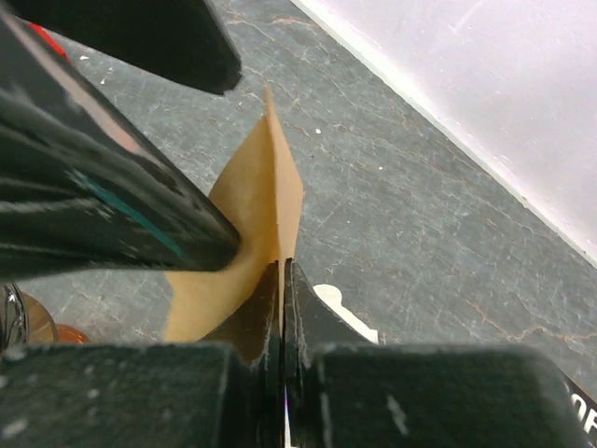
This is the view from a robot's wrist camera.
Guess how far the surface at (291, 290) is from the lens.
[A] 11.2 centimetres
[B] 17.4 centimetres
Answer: A
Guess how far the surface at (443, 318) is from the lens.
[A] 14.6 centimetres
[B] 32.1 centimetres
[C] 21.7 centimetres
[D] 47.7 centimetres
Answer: D
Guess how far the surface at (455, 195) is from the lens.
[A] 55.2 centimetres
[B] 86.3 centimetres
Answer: A
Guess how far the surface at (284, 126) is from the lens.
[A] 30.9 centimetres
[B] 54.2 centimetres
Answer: B
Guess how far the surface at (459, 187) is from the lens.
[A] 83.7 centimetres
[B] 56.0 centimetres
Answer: B
